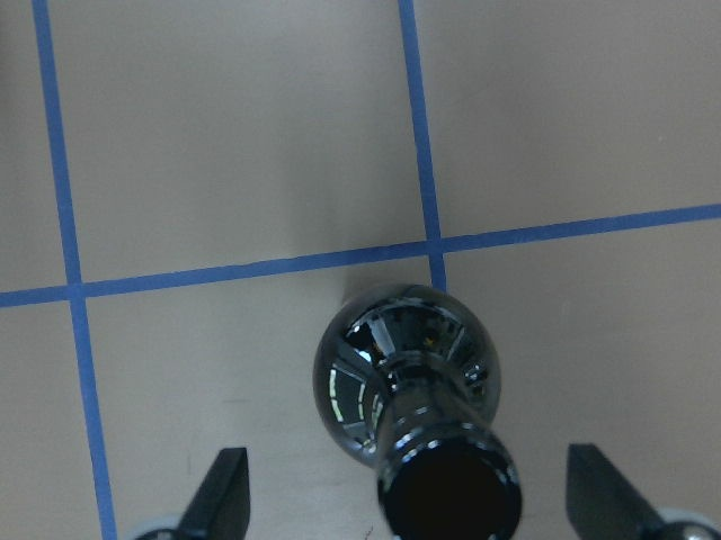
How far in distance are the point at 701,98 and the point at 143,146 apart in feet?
1.238

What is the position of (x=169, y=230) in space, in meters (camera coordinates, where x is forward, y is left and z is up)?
(0.347, 0.131, 0.026)

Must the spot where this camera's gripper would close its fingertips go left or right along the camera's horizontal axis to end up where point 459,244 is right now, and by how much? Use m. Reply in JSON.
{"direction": "right", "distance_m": 0.051}

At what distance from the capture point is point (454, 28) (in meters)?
0.349

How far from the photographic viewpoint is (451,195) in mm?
350

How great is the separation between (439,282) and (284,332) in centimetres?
11.0

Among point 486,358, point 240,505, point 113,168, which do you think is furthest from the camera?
point 113,168

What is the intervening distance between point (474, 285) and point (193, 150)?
0.686 ft

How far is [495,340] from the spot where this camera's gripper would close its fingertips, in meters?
0.207

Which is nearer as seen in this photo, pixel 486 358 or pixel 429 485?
pixel 429 485

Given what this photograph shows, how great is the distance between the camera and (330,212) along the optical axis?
0.349 m

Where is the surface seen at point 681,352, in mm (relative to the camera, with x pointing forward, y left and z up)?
(355, -215, -57)

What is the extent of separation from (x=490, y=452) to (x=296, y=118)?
0.292 meters

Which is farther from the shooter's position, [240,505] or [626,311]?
[626,311]

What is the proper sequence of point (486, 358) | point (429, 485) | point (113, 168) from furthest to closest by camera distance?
1. point (113, 168)
2. point (486, 358)
3. point (429, 485)

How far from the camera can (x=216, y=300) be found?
34.9 cm

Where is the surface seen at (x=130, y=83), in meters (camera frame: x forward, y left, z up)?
(0.345, 0.156, 0.123)

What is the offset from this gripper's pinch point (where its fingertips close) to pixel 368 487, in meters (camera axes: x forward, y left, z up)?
(0.191, 0.010, -0.090)

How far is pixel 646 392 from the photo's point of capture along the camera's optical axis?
0.355 metres

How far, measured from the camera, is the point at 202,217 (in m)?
0.348

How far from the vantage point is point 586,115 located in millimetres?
351

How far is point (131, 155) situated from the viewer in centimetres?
34.6

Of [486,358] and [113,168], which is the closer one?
[486,358]

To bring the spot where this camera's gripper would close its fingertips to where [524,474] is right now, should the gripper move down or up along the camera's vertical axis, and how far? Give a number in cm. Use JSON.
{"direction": "down", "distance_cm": 8.1}

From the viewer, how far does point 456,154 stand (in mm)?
350

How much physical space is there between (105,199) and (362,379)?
255 mm

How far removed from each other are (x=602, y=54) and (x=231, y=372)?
1.080ft
